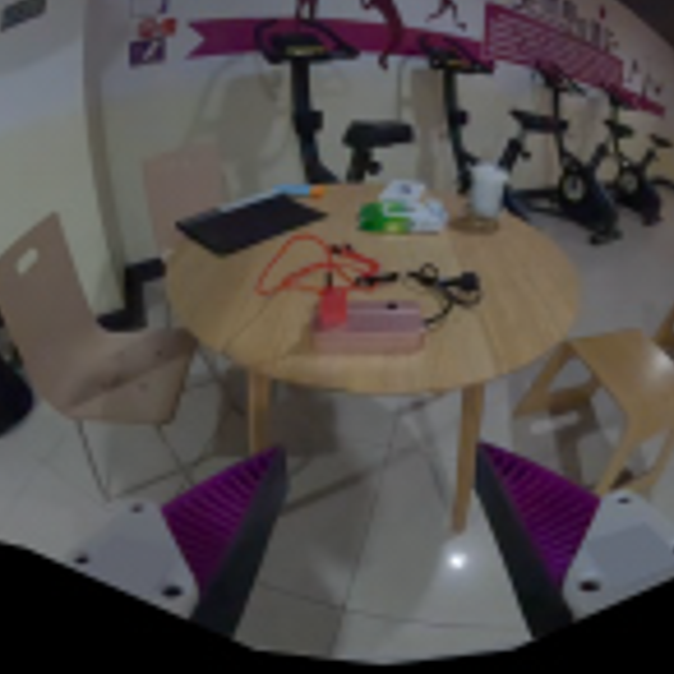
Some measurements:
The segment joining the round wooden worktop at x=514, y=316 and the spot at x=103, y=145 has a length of 2.14 m.
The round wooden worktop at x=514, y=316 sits 0.63 m from the camera.
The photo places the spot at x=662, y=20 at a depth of 2.52 m.
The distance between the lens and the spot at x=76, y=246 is 1.56 m.
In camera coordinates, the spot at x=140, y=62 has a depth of 1.57 m.
